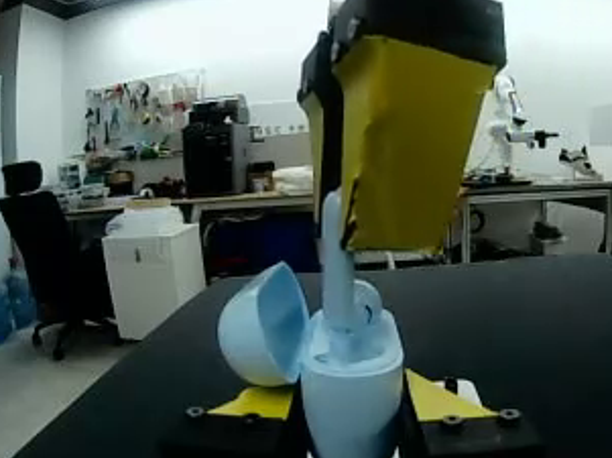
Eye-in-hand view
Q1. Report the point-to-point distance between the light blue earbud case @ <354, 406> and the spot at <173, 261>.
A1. The distance from the light blue earbud case @ <354, 406> to the spot at <173, 261> is 2.18 m.

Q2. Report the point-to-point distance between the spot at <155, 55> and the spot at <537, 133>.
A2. The distance from the spot at <155, 55> to the spot at <537, 133> is 2.96 m.

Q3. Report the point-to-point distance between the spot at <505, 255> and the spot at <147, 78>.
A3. The distance from the spot at <505, 255> to the spot at <147, 78> is 3.08 m.

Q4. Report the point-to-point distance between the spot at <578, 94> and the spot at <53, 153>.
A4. The distance from the spot at <578, 94> to the spot at <53, 153> is 4.40 m.

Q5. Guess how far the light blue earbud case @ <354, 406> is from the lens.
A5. The camera sees the light blue earbud case @ <354, 406> at a depth of 0.08 m.

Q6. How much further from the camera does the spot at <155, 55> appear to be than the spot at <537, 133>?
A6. Behind the spot at <537, 133>, at a greater camera distance, sits the spot at <155, 55>, by 0.90 m.

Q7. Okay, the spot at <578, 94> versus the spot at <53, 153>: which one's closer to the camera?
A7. When the spot at <578, 94> and the spot at <53, 153> are compared by distance to the camera, the closer is the spot at <578, 94>.

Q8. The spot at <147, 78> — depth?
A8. From the viewpoint of this photo, the spot at <147, 78> is 3.24 m away.

